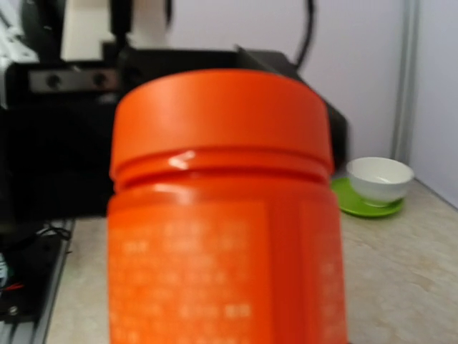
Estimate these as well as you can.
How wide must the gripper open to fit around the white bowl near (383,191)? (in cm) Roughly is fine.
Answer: Around 10 centimeters across.
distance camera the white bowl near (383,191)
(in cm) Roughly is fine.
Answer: The camera is 61 centimeters from the white bowl near (383,191).
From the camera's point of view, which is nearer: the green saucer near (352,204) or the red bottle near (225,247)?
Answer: I'd say the red bottle.
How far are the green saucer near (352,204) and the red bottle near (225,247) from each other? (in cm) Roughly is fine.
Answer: Roughly 66 centimeters in a straight line.
